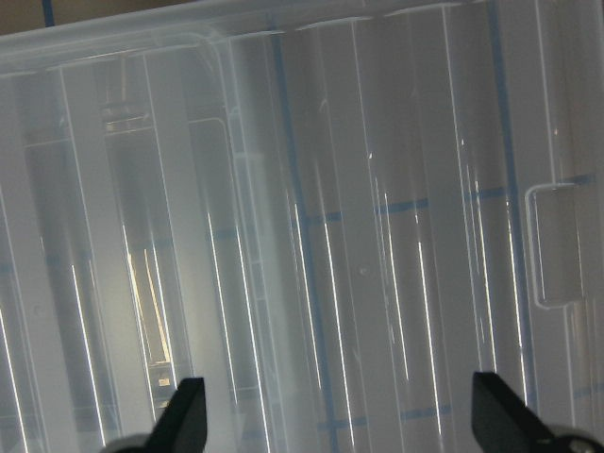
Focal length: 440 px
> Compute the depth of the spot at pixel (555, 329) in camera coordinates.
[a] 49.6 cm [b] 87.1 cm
[a] 49.6 cm
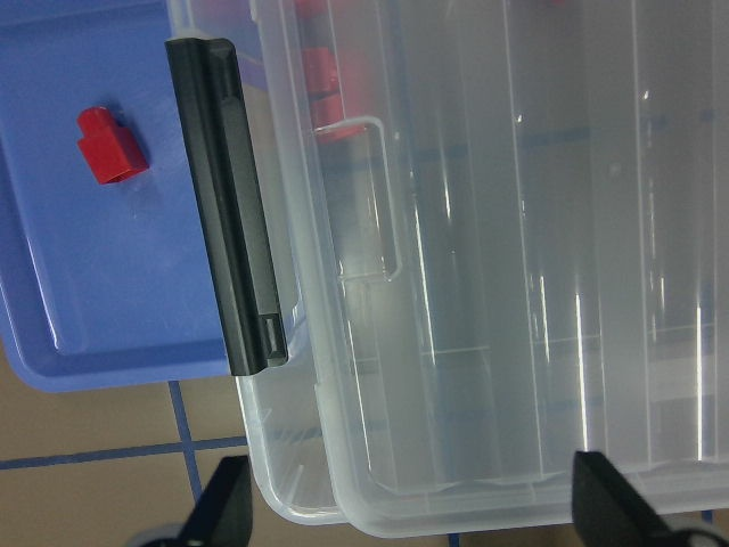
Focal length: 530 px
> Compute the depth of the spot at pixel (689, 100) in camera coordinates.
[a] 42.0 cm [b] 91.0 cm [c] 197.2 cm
[a] 42.0 cm
